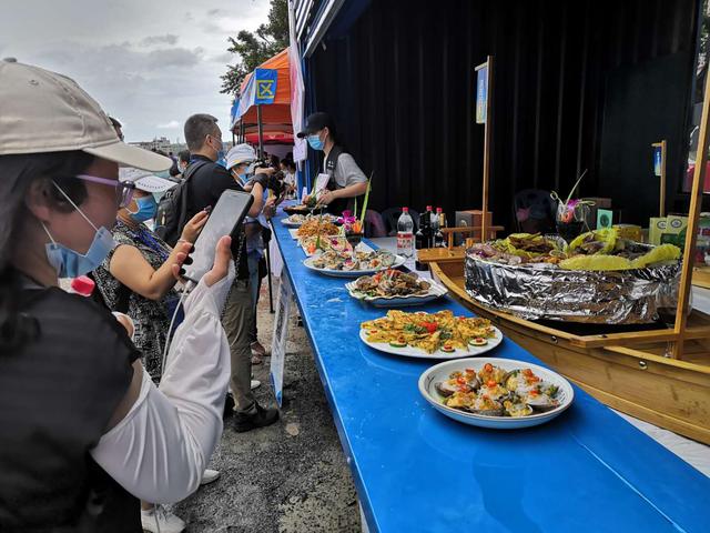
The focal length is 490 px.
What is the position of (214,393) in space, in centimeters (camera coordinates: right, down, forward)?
(-28, 25, 98)

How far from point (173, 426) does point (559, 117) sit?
6.74m

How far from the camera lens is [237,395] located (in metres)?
3.06

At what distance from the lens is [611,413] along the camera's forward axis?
1097 mm

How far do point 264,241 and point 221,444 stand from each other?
72.3 inches

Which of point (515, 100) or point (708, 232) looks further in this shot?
point (515, 100)

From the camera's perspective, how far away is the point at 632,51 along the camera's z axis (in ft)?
19.5

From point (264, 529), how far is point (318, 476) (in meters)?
0.43

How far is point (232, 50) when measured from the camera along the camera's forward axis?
2630 centimetres

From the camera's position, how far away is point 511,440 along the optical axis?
3.30ft

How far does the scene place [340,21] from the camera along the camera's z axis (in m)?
5.23

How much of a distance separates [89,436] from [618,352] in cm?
142

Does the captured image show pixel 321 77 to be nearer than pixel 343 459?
No

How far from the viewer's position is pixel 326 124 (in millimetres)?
4336

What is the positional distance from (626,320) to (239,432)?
2.27 metres

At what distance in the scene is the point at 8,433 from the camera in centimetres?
68

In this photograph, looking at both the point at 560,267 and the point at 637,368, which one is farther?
the point at 560,267

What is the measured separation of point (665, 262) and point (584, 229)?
844mm

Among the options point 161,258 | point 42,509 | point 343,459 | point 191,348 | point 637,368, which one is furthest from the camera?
point 343,459

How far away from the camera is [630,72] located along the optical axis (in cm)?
584

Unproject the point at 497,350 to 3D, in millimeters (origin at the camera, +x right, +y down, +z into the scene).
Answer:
(424, 249, 1467)

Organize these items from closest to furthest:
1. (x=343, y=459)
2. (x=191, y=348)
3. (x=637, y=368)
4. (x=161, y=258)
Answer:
(x=191, y=348) < (x=637, y=368) < (x=161, y=258) < (x=343, y=459)

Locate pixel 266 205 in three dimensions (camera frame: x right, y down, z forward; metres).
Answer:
(-0.76, -0.52, 4.24)
